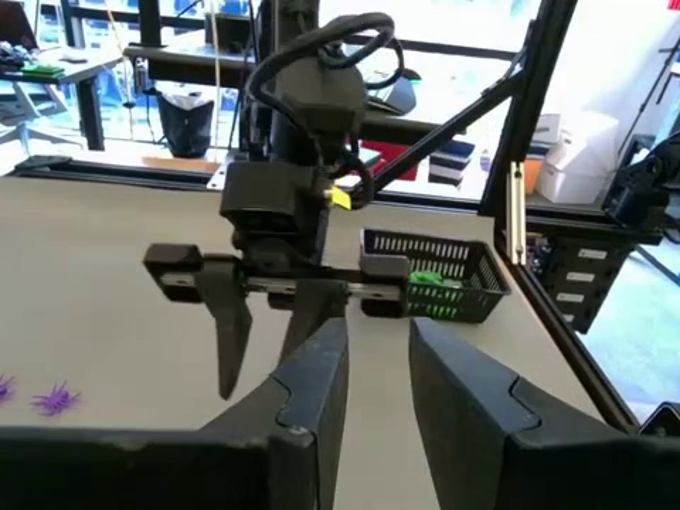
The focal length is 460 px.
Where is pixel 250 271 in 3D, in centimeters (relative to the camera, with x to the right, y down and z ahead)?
(-5.9, 1.1, 29.8)

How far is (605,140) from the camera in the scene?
2910 millimetres

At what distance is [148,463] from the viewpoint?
0.04 m

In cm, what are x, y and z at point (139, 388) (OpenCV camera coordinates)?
(-16.7, 11.2, 37.3)

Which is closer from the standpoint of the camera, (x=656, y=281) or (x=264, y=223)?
(x=264, y=223)

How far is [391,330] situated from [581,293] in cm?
45.4

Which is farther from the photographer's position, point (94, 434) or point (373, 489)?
point (373, 489)

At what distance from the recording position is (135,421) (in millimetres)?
345

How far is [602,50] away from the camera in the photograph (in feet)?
9.16

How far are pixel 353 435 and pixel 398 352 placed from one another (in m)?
0.12

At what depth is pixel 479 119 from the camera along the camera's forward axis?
25.78 inches

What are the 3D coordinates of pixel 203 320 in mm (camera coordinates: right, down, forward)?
(-138, 67, 457)

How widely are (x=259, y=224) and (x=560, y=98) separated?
3.19 metres

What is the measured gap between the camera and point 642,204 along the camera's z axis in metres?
0.73

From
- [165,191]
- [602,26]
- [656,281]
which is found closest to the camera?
[165,191]

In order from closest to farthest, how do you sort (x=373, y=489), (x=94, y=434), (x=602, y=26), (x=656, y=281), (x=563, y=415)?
1. (x=94, y=434)
2. (x=563, y=415)
3. (x=373, y=489)
4. (x=656, y=281)
5. (x=602, y=26)

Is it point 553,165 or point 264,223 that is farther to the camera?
point 553,165

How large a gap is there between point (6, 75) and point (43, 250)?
5.339 ft

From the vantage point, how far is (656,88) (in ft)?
9.37

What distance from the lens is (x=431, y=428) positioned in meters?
0.09

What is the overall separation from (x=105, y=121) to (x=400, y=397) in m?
2.83

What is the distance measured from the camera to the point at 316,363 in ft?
0.26

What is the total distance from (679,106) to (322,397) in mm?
2779
